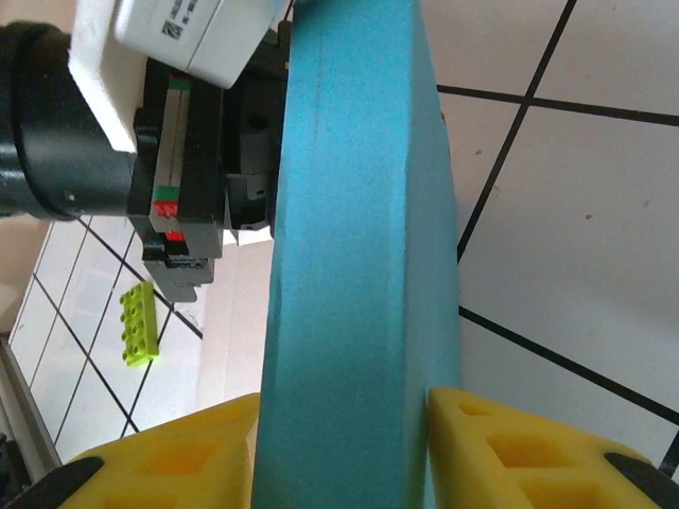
How far is point (317, 466) from me, looking through this camera? Measure in centimetres.
=> 7
Depth of point (563, 19) from the viewer? Measure in centimetres.
=> 19
Is the camera more than 10 cm away from point (384, 105)?
=> No.
